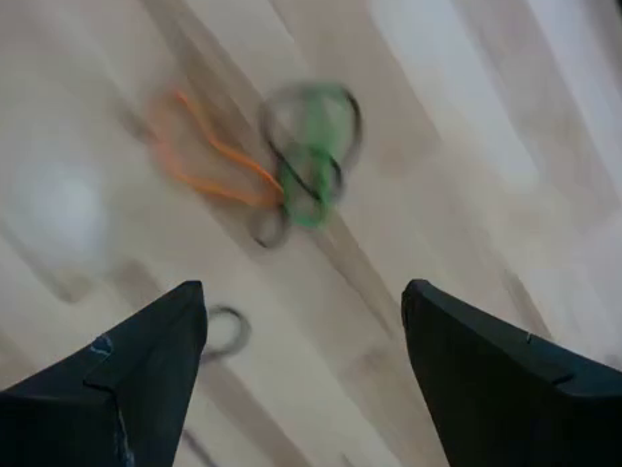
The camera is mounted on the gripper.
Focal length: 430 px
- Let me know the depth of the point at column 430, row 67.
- It's 9.9 inches away.
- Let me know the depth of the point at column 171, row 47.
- It's 8.2 inches away.
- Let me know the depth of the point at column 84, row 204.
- It's 8.1 inches away.
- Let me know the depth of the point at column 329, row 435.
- It's 10.5 inches away.
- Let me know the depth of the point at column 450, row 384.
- It's 3.4 inches away.
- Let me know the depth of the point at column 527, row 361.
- It's 2.7 inches away.
